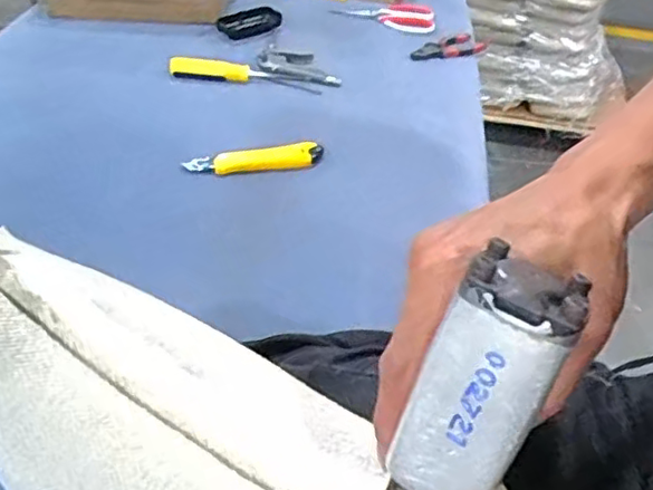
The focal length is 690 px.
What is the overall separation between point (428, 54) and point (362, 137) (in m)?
0.266

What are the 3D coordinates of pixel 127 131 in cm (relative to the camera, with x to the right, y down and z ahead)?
(-26.4, -15.1, 90.6)

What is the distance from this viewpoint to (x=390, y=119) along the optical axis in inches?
39.40

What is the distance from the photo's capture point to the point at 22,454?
39.2 cm

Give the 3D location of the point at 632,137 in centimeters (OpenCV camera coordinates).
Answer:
(13.1, -4.6, 29.9)

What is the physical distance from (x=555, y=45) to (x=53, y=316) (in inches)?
84.16

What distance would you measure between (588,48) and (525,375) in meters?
2.199

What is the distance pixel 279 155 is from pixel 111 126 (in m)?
0.243

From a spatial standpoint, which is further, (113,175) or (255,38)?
(255,38)

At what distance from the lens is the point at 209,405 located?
0.338m

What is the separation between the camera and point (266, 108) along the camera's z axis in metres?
0.958

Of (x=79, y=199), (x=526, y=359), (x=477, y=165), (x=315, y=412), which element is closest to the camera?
(x=526, y=359)

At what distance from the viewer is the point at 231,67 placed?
39.72 inches

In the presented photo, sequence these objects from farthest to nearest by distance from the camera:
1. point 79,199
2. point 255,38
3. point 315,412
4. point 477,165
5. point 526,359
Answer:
1. point 255,38
2. point 477,165
3. point 79,199
4. point 315,412
5. point 526,359

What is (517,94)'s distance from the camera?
2286 mm

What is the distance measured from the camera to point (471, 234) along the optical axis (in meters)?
0.289

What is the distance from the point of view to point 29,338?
0.345 metres

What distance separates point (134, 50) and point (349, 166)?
0.405 m

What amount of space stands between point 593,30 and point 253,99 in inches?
62.02

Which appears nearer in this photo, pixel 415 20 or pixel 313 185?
pixel 313 185

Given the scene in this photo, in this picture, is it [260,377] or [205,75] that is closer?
[260,377]

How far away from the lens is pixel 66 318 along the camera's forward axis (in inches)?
13.83

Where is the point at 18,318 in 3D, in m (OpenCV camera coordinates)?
(-0.159, 0.038, 0.354)
